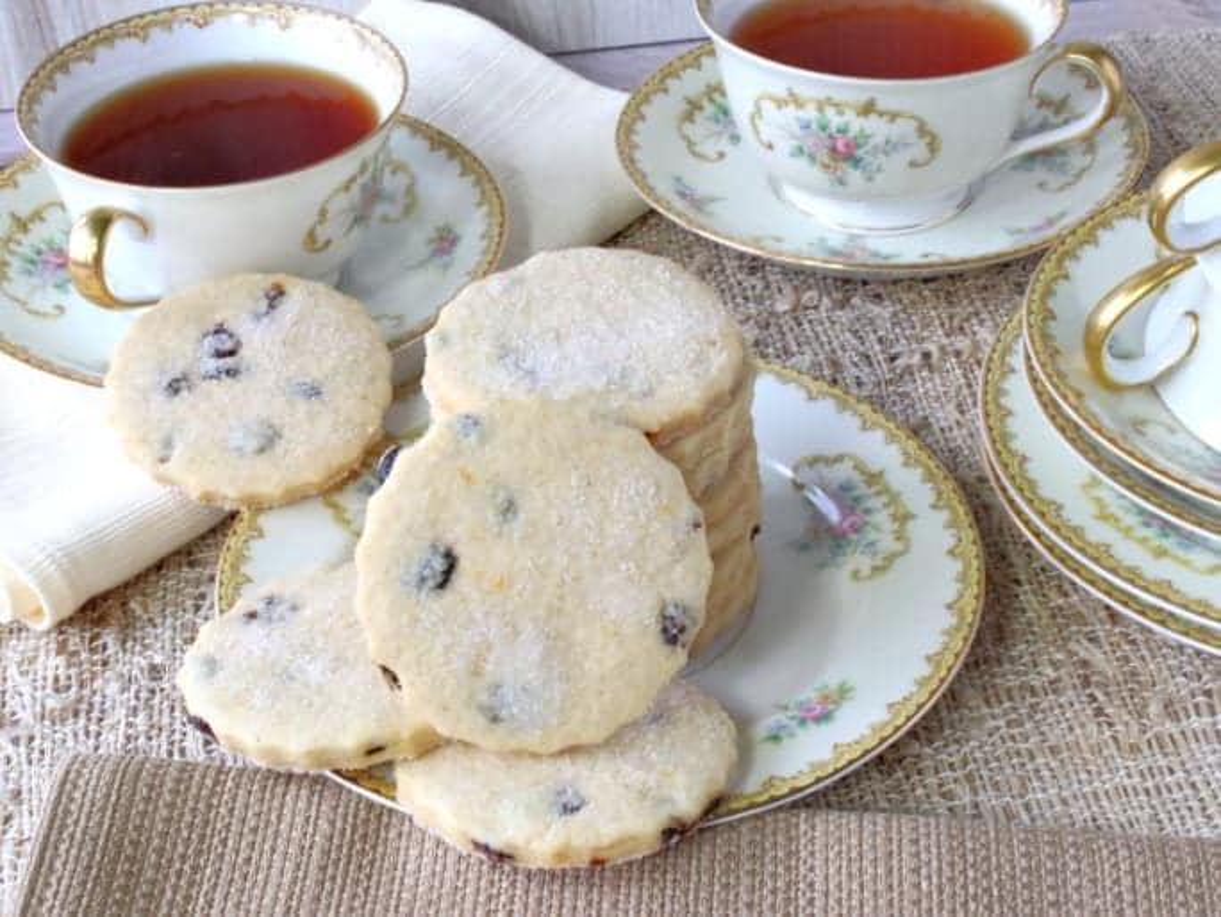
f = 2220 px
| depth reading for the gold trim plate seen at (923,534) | 48.3 cm |
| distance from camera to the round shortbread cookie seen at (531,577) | 42.3 cm |
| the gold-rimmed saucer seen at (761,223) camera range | 58.7 cm |
